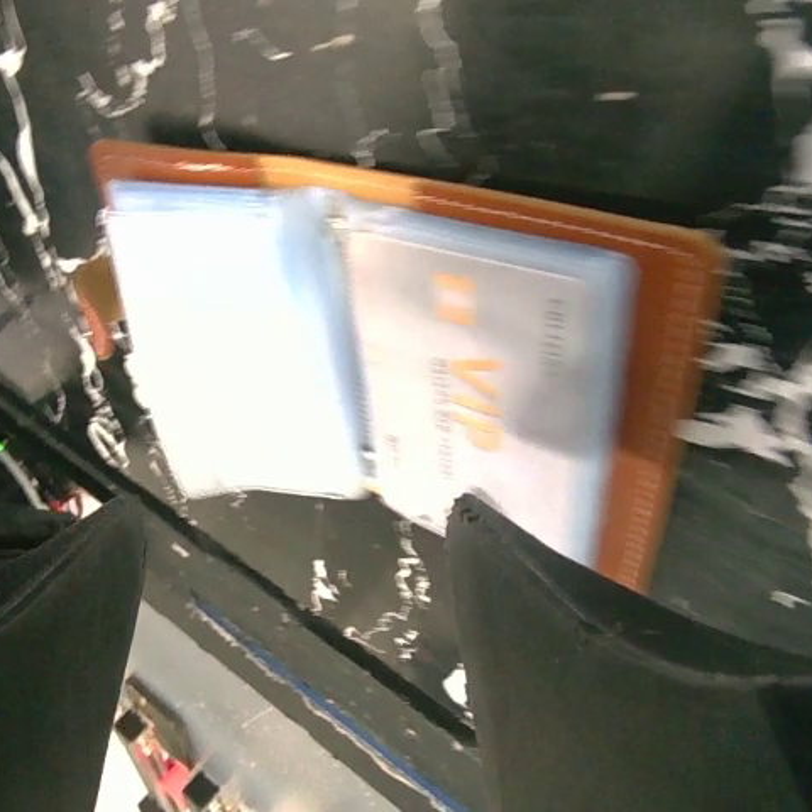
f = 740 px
To center on the brown cover at pixel [677, 254], the arm must translate right.
The brown cover at pixel [677, 254] sits 5 inches from the camera.
